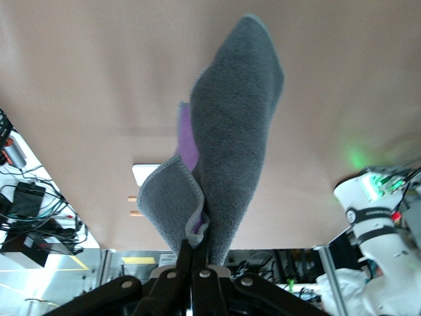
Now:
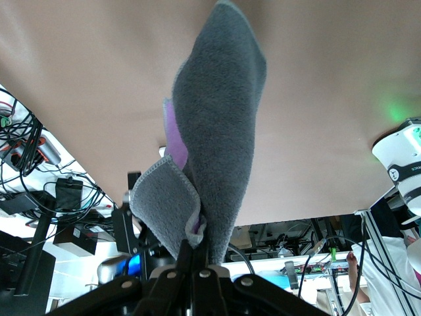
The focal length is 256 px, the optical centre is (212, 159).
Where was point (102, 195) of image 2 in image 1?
[65, 204]
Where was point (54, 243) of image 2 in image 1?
[1, 251]
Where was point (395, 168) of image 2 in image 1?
[352, 211]
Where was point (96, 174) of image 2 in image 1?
[62, 183]
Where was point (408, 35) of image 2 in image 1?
[370, 97]
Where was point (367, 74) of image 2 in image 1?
[335, 123]
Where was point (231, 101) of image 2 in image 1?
moved
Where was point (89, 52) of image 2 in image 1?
[77, 65]
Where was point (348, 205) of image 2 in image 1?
[308, 240]
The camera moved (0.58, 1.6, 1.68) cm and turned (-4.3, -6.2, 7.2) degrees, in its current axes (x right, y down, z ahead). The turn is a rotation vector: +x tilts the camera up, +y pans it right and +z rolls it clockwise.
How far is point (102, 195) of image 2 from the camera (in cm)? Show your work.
In image 1: (65, 204)
Lens distortion: small
Corrected for the turn = (65, 204) rotated by (4.3, 6.2, -7.2) degrees = (106, 198)
Shift in x = 106 - 102 = 4 px, too small to triangulate
Depth: about 98.4 cm
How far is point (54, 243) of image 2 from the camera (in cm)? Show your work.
In image 1: (1, 251)
Lens distortion: small
Corrected for the turn = (1, 251) rotated by (4.3, 6.2, -7.2) degrees = (59, 245)
Shift in x = 59 - 54 = 5 px, too small to triangulate
Depth: about 108.2 cm
